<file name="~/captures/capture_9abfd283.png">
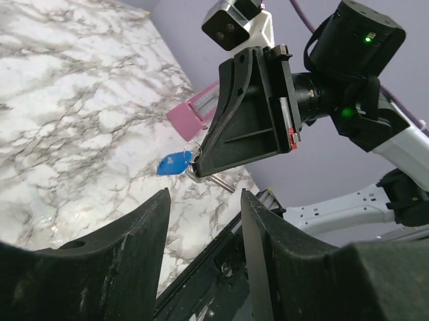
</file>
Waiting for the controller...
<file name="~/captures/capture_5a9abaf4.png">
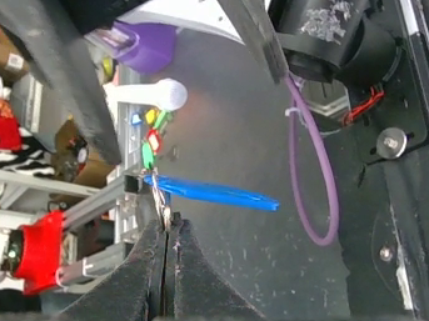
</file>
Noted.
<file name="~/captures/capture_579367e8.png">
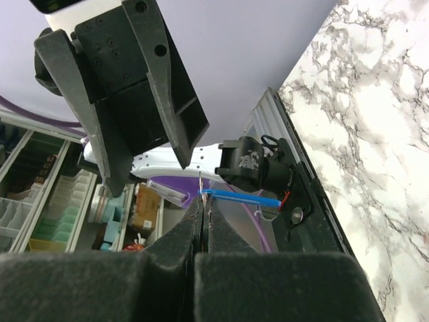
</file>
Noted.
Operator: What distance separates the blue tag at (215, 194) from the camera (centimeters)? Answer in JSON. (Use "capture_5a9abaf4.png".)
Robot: {"estimate_cm": 14.3}
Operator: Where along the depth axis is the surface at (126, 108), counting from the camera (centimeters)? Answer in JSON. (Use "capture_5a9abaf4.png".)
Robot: {"estimate_cm": 91.4}
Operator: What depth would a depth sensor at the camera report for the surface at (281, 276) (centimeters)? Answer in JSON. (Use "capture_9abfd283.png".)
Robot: {"estimate_cm": 6.0}
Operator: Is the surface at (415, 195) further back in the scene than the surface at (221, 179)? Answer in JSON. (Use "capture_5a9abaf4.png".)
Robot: {"estimate": false}
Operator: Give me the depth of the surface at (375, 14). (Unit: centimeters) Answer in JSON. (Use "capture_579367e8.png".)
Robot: {"estimate_cm": 45.3}
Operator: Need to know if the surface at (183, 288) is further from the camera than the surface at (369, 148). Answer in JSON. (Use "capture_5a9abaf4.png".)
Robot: {"estimate": false}
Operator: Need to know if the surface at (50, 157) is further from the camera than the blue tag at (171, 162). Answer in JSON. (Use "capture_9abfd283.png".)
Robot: {"estimate": true}
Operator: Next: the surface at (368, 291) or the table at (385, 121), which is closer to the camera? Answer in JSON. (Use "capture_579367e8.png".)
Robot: {"estimate": "surface at (368, 291)"}
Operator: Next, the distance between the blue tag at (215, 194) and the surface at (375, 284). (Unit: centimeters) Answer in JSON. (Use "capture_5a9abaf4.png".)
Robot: {"estimate_cm": 34.9}
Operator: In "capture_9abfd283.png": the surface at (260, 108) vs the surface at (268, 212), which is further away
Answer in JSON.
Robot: {"estimate": "surface at (260, 108)"}
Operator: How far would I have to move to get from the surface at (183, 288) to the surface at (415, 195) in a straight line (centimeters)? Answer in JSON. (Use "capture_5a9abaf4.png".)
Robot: {"estimate_cm": 38.8}
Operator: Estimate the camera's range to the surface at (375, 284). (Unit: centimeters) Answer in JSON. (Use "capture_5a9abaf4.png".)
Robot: {"estimate_cm": 44.5}
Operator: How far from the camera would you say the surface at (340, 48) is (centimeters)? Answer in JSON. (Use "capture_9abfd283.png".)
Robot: {"estimate_cm": 25.2}
